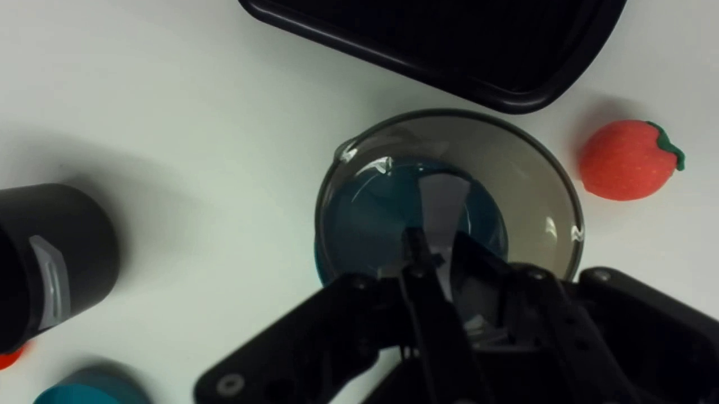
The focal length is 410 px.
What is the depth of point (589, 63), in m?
0.265
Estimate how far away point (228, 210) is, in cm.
33.8
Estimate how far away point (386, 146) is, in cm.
18.9
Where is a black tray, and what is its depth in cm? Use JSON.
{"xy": [388, 59], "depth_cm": 27.4}
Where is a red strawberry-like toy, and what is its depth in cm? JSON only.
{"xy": [627, 160], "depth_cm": 25.6}
